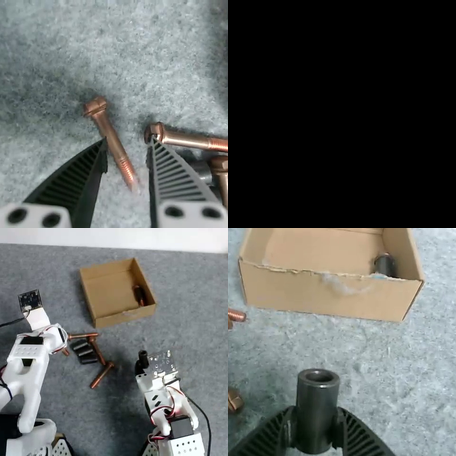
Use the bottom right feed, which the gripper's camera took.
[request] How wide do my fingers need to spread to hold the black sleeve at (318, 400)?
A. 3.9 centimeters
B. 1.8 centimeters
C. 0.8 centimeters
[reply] B. 1.8 centimeters
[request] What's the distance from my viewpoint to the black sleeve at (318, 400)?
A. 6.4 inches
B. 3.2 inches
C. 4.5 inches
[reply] C. 4.5 inches
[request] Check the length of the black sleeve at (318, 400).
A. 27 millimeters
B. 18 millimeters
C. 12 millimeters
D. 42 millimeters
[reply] D. 42 millimeters
